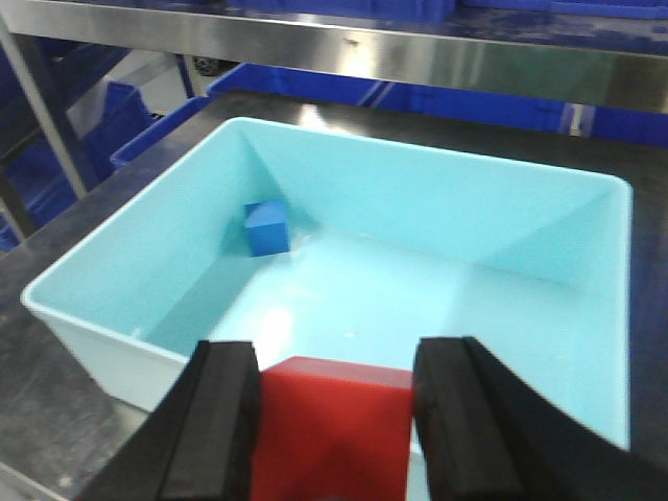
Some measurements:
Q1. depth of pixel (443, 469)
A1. ~7.9 cm

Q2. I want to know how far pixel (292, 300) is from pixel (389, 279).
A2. ~8.3 cm

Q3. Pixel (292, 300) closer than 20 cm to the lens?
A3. No

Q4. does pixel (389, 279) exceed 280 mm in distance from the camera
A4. Yes

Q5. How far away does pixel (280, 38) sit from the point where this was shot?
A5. ~66.1 cm

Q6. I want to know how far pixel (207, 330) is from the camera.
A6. ~40.5 cm

